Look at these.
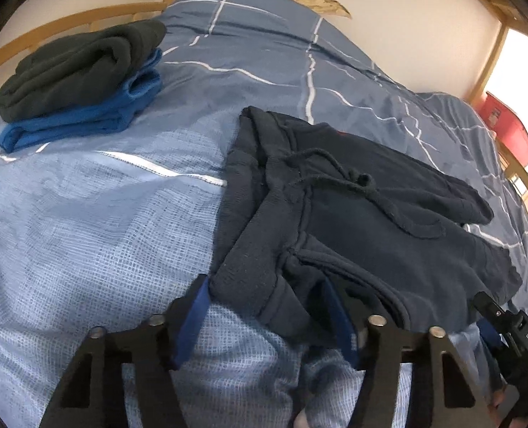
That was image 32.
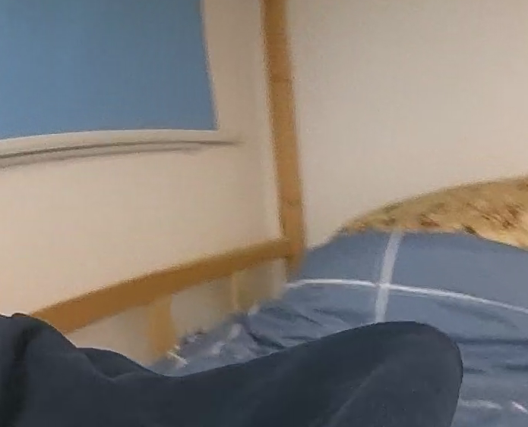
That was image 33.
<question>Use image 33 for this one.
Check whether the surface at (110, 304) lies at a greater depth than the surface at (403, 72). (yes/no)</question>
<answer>No</answer>
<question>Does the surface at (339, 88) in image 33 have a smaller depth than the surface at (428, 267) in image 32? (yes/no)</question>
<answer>No</answer>
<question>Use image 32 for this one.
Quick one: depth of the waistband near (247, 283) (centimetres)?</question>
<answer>Approx. 10.3 cm</answer>
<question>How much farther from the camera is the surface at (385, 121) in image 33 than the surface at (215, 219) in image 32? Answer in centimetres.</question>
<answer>111.6 cm</answer>
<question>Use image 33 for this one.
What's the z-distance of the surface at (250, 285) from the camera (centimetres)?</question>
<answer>Approx. 127.3 cm</answer>
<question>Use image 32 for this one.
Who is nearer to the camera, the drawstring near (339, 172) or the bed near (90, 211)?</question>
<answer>The bed</answer>
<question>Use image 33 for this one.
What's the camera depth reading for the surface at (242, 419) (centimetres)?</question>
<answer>Approx. 14.3 cm</answer>
